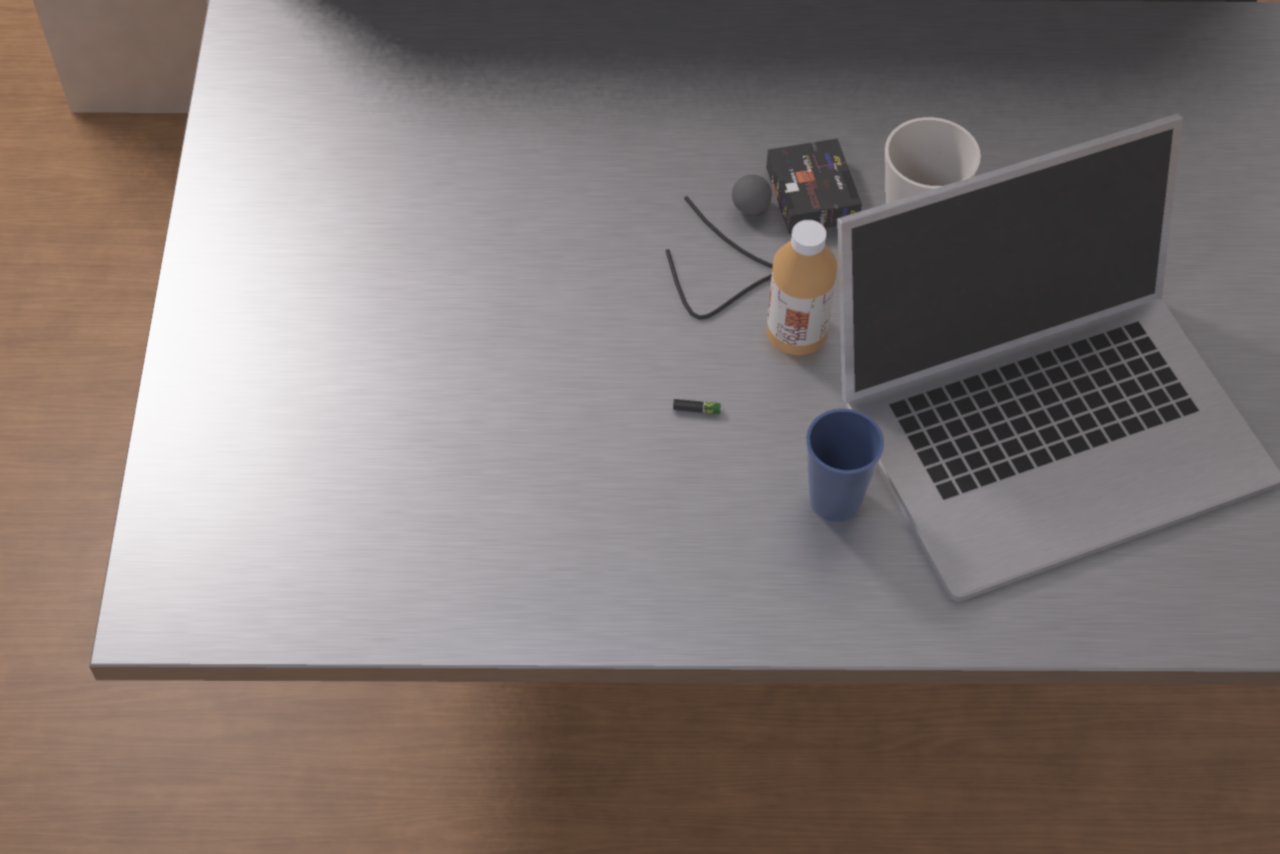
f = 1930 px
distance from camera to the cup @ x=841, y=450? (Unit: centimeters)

I'd estimate 171 cm.

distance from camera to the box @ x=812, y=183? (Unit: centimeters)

I'd estimate 190 cm.

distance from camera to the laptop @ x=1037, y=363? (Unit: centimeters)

I'd estimate 180 cm.

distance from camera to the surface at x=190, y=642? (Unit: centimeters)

I'd estimate 165 cm.

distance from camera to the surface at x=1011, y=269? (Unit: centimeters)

I'd estimate 175 cm.

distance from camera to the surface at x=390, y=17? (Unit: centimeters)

I'd estimate 207 cm.

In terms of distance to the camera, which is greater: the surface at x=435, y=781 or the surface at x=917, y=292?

Probably the surface at x=435, y=781.

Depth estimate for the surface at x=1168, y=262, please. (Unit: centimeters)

It's about 189 cm away.

